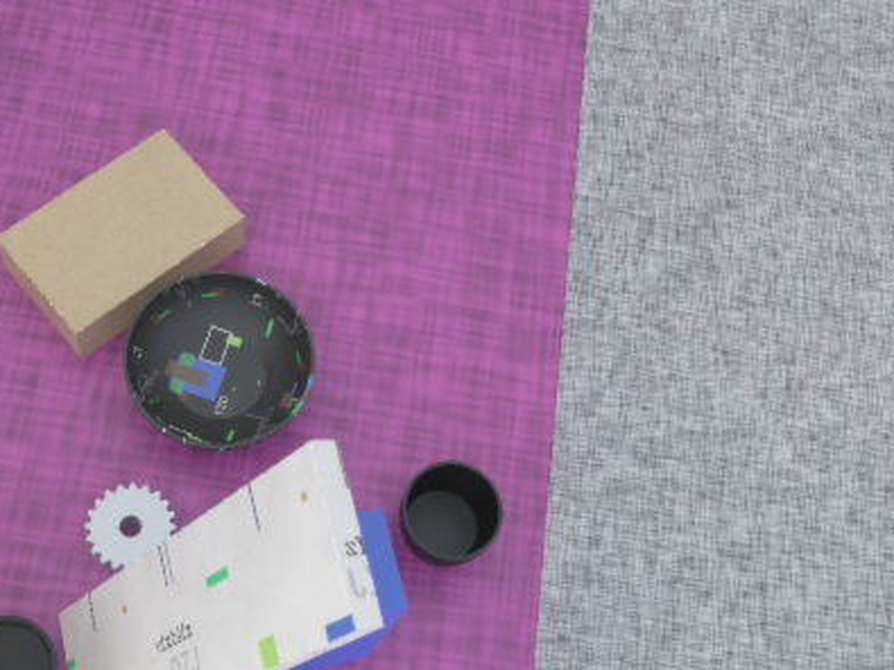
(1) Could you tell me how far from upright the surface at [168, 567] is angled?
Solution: 28°
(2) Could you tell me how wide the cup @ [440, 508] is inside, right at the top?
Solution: 4.9 cm
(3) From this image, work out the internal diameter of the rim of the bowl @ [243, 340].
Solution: 9.9 cm
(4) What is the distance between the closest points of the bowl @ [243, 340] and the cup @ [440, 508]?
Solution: 7.2 cm
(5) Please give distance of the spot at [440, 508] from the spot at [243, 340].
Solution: 14.7 cm
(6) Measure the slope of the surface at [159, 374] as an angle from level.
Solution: 32°
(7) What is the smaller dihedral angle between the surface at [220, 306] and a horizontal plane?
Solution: 39°
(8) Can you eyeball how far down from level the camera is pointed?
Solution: 65°
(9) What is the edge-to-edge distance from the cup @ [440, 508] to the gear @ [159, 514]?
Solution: 11.8 cm
